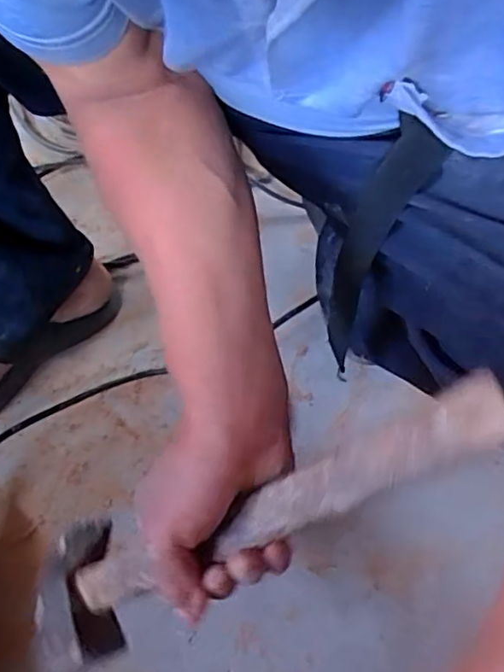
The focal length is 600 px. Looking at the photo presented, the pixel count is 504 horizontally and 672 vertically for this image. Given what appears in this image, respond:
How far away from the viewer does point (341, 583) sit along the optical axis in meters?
0.526

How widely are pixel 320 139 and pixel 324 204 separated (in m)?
0.051

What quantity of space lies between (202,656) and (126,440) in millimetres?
219

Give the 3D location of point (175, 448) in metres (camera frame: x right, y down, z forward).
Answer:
(-0.042, 0.062, 0.330)

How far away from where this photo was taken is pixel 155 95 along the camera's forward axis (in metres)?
0.367

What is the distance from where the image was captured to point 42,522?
21.97 inches

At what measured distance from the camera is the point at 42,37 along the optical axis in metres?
0.306

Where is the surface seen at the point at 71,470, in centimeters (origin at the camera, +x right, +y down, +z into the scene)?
(-18.2, 13.5, 60.0)

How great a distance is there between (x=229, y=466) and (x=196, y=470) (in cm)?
1.8

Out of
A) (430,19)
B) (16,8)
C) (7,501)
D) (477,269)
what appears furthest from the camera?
(7,501)

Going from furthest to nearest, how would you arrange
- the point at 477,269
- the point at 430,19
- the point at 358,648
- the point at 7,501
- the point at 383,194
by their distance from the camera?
1. the point at 7,501
2. the point at 358,648
3. the point at 383,194
4. the point at 477,269
5. the point at 430,19

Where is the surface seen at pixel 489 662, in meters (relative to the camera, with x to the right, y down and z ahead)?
(0.115, 0.158, 0.285)

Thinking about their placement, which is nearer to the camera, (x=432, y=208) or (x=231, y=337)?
(x=231, y=337)

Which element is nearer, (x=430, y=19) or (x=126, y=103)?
(x=430, y=19)

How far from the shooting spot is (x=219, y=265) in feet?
1.157

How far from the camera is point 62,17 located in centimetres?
29.6

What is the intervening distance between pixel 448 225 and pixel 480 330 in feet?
0.222

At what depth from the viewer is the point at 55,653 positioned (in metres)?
0.367

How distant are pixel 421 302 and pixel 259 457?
152 mm

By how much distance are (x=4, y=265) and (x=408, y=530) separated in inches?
16.92

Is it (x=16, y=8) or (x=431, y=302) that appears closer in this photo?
(x=16, y=8)

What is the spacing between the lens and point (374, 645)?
50.0 cm

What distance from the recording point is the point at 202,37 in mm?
271
